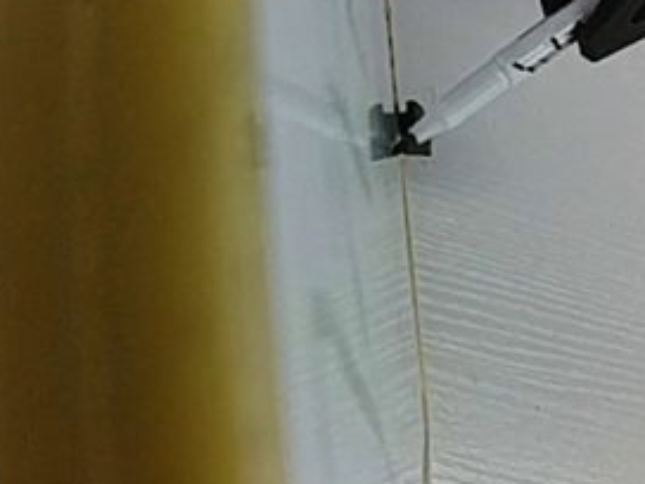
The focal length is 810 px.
Question: I'd like the distance from the camera to pixel column 361, row 411. Answer in mm. Reply in plain English.
Answer: Pixel column 361, row 411 sits about 294 millimeters away.

Question: Estimate the camera's range to pixel column 366, row 352. Answer in mm. Reply in plain English.
Answer: It's 304 millimeters away.

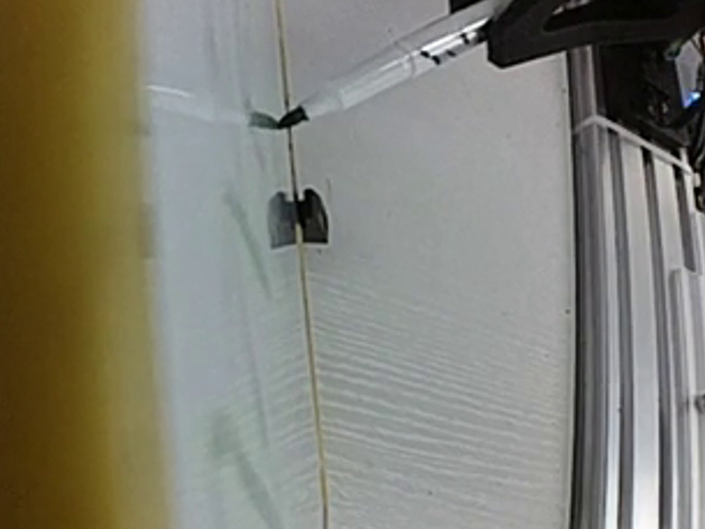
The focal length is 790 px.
Question: I'd like the distance from the camera to pixel column 327, row 477. Answer in mm. Reply in plain English.
Answer: Pixel column 327, row 477 sits about 302 millimeters away.

Question: Estimate the camera's range to pixel column 431, row 167. Answer in mm. Reply in plain English.
Answer: It's 399 millimeters away.

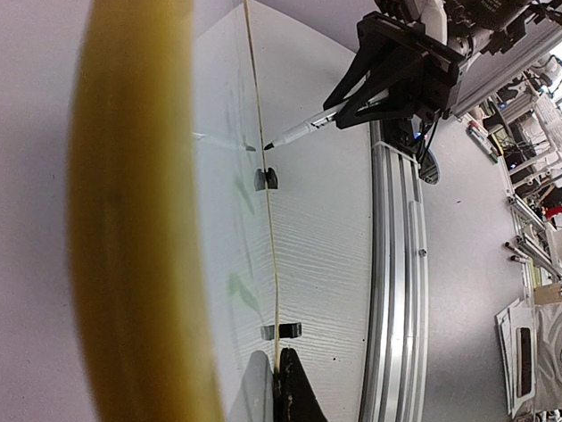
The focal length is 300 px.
Question: I'd like the distance from the camera to pixel column 56, row 179. Answer in mm. Reply in plain English.
Answer: Pixel column 56, row 179 sits about 235 millimeters away.

Question: Estimate the camera's range to pixel column 422, row 293. Answer in mm. Reply in plain English.
Answer: It's 376 millimeters away.

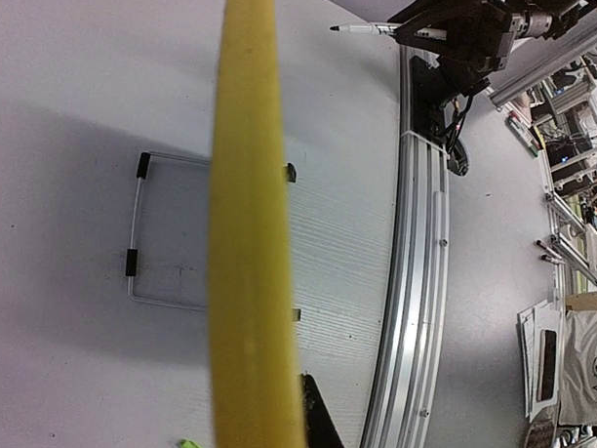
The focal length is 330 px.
Question: I'd like the distance from the camera to pixel column 21, row 352. Answer in mm. Reply in plain English.
Answer: Pixel column 21, row 352 sits about 218 millimeters away.

Question: Estimate the camera's range to pixel column 390, row 413. Answer in mm. Reply in plain English.
Answer: It's 352 millimeters away.

